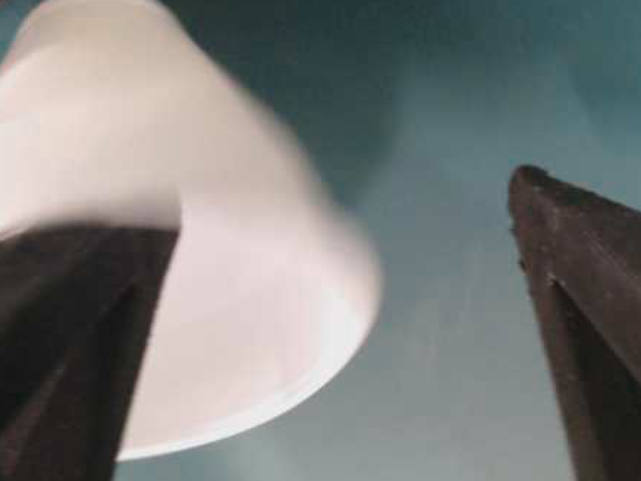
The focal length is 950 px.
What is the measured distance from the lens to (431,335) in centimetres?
22.2

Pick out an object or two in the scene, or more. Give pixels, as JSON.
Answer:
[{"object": "blurred cup", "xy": [119, 178]}]

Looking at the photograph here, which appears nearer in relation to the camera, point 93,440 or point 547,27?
point 93,440

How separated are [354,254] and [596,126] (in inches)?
2.40

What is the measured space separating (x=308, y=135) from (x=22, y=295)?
0.118 m

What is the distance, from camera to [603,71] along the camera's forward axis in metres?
0.205

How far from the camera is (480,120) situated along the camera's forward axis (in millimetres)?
208

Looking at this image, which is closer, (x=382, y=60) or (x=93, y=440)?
(x=93, y=440)

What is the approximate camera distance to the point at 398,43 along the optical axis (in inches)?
8.06

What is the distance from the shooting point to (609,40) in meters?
0.203

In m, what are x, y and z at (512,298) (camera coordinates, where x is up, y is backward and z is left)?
(-0.013, -0.219, -0.044)

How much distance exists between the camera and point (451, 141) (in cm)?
21.0

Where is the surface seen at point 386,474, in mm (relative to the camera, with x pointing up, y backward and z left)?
(-57, -232, -16)

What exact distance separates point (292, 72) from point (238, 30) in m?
0.015

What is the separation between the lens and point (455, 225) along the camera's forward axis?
0.215 metres

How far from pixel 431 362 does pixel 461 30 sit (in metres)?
0.077

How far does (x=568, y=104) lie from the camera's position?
207mm

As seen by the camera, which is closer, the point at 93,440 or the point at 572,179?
the point at 93,440
